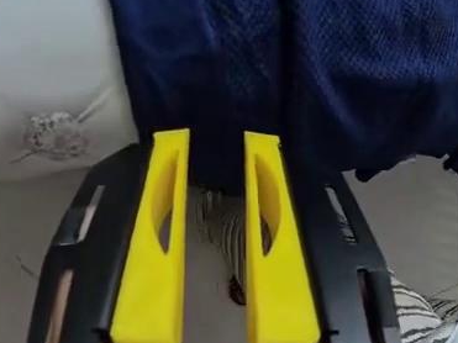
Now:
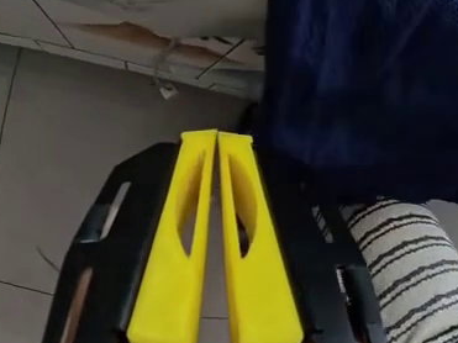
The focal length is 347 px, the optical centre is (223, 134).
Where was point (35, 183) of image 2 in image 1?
[16, 274]
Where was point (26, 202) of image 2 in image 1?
[14, 294]
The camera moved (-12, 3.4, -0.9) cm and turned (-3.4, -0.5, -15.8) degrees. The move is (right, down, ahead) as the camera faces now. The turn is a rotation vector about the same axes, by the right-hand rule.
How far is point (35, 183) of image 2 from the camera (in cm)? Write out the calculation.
Match in image 1: (16, 274)
Lens distortion: too large to triangulate
Depth ≈ 75.0 cm
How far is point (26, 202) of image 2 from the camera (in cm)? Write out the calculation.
Match in image 1: (14, 294)
Lens distortion: too large to triangulate
Depth ≈ 74.5 cm
